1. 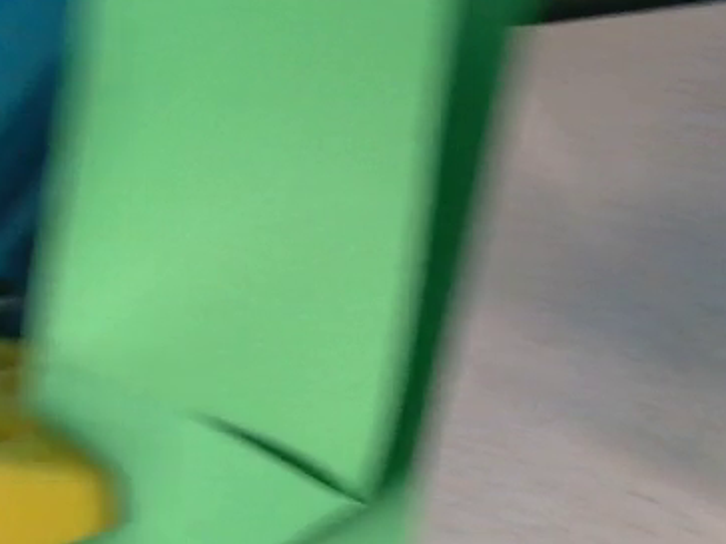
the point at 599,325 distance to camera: 493mm
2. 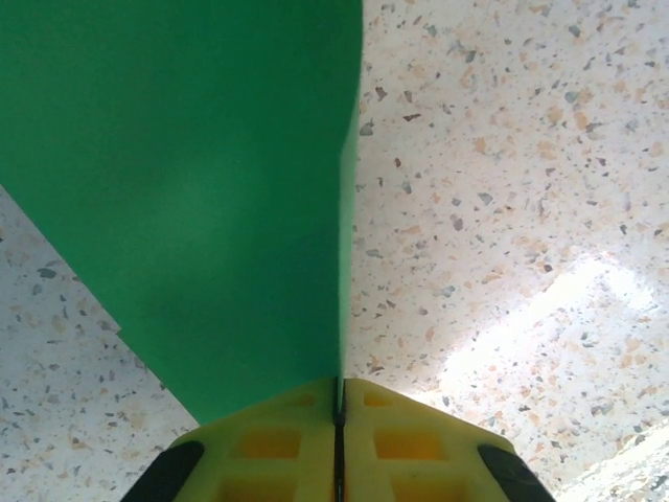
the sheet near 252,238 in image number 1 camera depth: 157mm
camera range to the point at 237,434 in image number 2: 66mm
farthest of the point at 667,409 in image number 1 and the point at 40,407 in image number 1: the point at 667,409 in image number 1
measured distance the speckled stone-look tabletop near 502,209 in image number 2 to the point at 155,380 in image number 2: 109mm
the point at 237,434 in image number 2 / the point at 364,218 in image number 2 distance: 63mm
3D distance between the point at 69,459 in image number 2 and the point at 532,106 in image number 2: 166mm
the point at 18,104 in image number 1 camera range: 725mm
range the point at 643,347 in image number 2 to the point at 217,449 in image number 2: 115mm
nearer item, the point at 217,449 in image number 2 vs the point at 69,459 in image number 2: the point at 217,449 in image number 2
